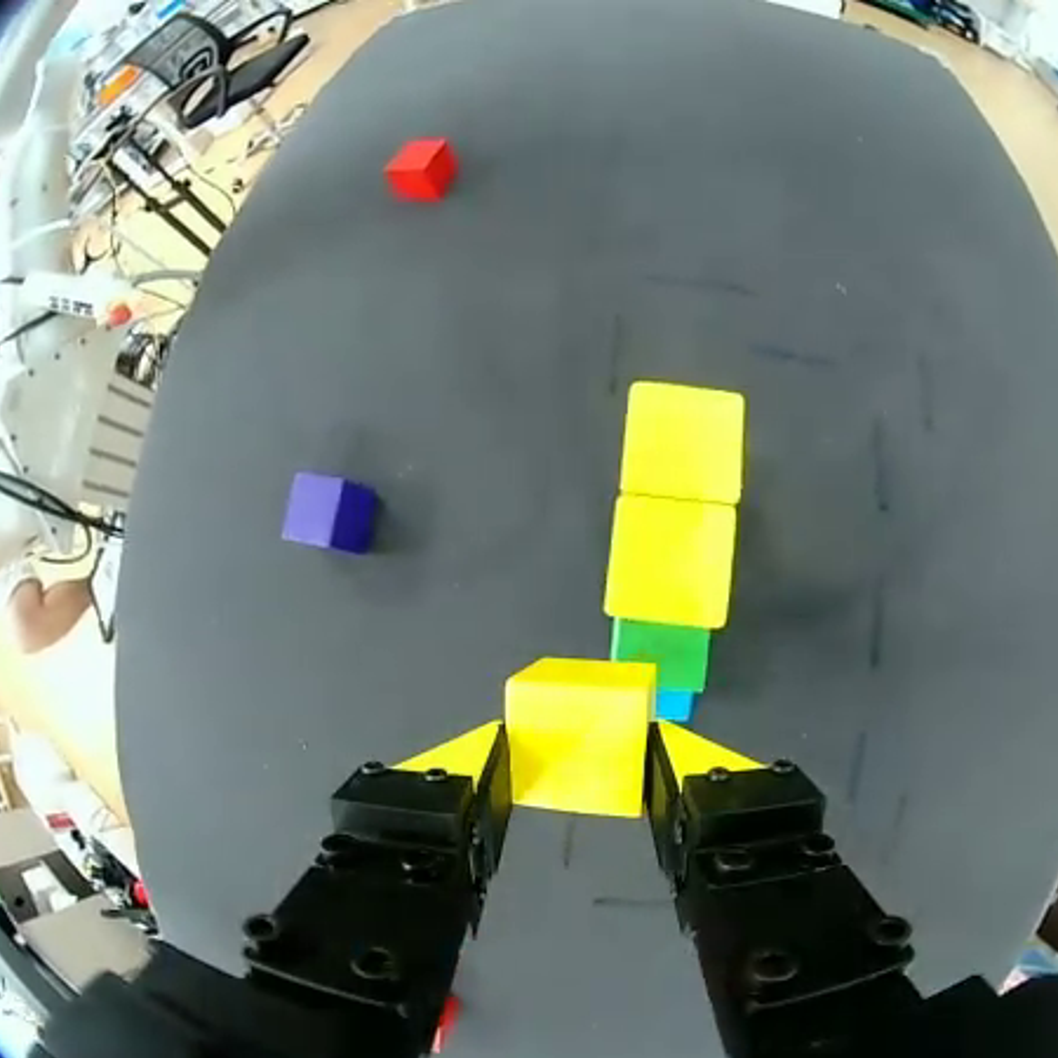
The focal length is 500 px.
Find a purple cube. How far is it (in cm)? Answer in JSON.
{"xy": [332, 511], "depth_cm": 18.9}
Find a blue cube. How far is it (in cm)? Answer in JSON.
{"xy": [671, 704], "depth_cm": 17.0}
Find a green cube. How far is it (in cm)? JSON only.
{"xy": [678, 647], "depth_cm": 14.2}
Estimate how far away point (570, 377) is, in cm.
21.8
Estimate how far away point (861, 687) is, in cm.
19.3
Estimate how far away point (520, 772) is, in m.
0.097
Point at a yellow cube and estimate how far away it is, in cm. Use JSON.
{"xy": [682, 436], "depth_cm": 12.1}
